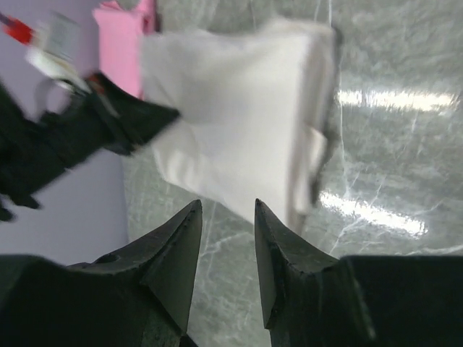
Q: The white cloth at [251, 94]: how far in front of the fingers, along the direction the hand points?
[A] 20 centimetres
[B] 10 centimetres
[C] 5 centimetres
[D] 3 centimetres
A: [A]
Q: How far should the hand move laterally to line up with the white cloth at [251, 94]? Round it.
A: 2 centimetres to the right
